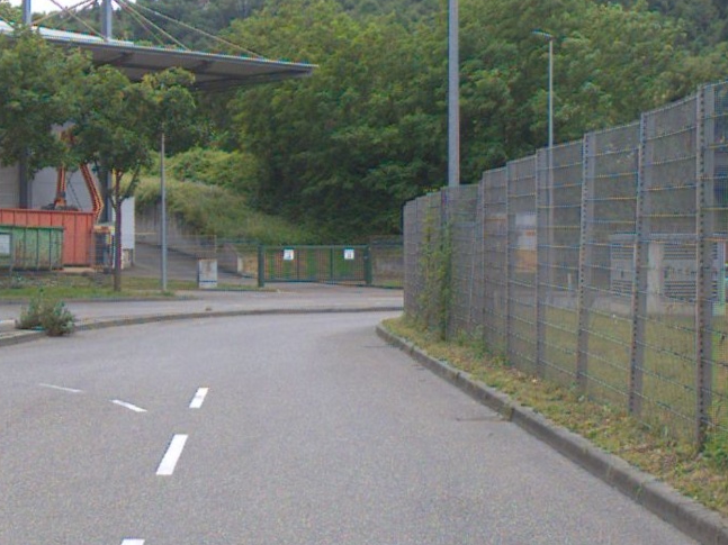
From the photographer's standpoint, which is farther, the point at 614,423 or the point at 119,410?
the point at 119,410

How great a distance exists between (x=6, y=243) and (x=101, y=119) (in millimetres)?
7181

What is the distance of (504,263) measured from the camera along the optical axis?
2376 centimetres

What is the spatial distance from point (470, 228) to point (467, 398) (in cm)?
900

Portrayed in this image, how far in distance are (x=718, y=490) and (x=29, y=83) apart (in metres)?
50.0

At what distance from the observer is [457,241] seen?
29.9 m

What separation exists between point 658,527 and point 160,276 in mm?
65240

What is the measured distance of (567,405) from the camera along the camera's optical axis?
1682 cm

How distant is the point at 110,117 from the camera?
65.3 metres

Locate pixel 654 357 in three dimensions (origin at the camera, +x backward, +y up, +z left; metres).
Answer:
(-14.93, -0.66, -2.37)

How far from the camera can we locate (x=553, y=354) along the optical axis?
19.8 metres

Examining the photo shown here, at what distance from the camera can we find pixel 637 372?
50.6 ft

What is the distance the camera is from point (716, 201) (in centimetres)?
1261

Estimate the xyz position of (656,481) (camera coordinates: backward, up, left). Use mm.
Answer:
(-11767, -1281, -1881)

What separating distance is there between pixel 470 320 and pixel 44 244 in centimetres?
4486

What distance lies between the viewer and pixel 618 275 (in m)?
16.5

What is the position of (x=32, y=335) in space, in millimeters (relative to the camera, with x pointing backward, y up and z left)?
(-33464, -1121, 6145)

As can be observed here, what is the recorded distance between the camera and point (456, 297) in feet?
97.7

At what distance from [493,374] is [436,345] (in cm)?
681
